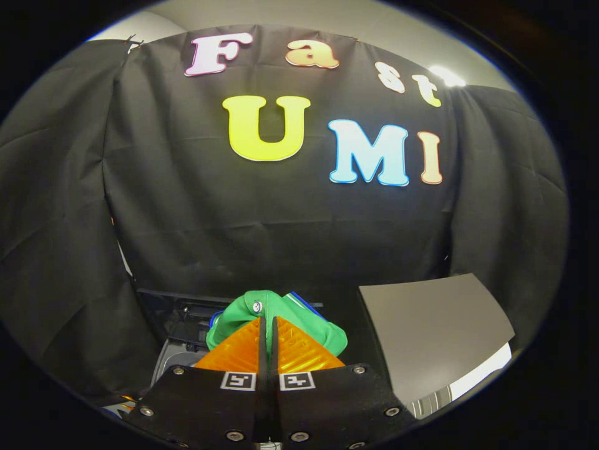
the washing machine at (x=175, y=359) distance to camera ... 0.33m
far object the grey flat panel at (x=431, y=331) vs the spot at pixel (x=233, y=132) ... the spot at pixel (x=233, y=132)
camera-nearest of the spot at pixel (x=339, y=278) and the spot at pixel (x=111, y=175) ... the spot at pixel (x=111, y=175)
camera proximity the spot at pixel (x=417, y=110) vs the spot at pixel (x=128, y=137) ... the spot at pixel (x=128, y=137)
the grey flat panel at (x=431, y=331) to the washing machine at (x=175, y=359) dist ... 0.57m
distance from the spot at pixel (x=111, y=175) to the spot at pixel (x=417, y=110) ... 1.38m
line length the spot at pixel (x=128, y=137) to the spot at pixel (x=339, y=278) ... 1.16m
